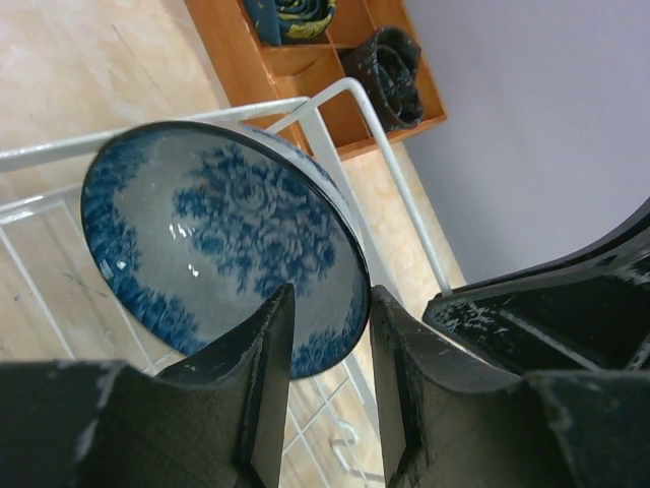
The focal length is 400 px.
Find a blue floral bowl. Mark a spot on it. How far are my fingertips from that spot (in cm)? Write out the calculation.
Where the fingertips would meet: at (332, 295), depth ≈ 14.9 cm
Blue floral bowl: at (204, 216), depth ≈ 16.1 cm
Forward = object depth − fingertip depth = 16.1 − 14.9 = 1.2 cm
Right of the fingertips ≈ -5.2 cm
Down from the fingertips ≈ -3.1 cm
Straight-line distance = √(forward² + right² + down²) = √(1.2² + (-5.2)² + (-3.1)²) = 6.2 cm
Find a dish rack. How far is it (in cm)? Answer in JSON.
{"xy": [59, 203], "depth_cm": 21.1}
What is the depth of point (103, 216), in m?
0.147
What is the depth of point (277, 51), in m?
0.287
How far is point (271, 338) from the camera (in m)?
0.096
